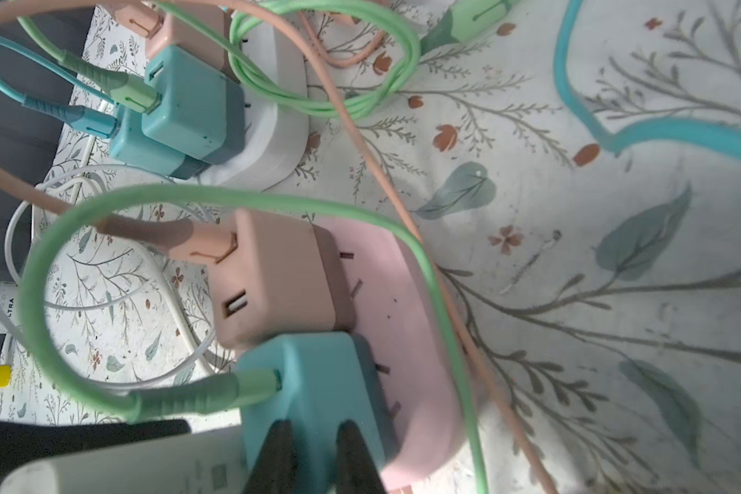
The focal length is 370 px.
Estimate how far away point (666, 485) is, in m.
0.105
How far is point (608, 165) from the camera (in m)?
0.126
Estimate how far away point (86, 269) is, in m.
0.378
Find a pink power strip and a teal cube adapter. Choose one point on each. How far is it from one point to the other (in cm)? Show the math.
Pink power strip: pixel (396, 326), depth ≈ 12.9 cm
Teal cube adapter: pixel (322, 365), depth ≈ 10.3 cm
Difference across the image ≈ 2.6 cm
Depth difference = 12.9 - 10.3 = 2.6 cm
Total distance = √(difference across the image² + depth difference²) = √(2.6² + 2.6²) = 3.7 cm
